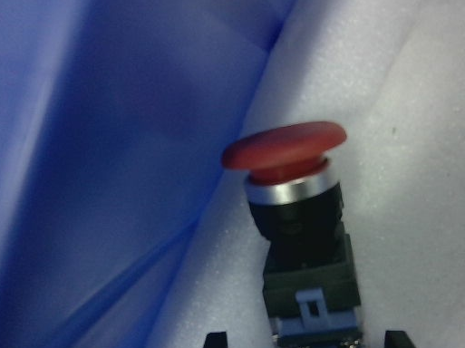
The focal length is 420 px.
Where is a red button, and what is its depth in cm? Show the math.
Pixel: (280, 155)
Opposite edges: (227, 168), (346, 138)
Size in pixels = √((346 - 227)² + (168 - 138)²) = 123 px
Real size ≈ 3.6 cm
Depth = focal length × real size / size in pixels = 420 × 3.6 / 123 = 12.3 cm
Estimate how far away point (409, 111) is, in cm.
14.6
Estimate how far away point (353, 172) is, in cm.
15.3
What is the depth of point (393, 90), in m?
0.145
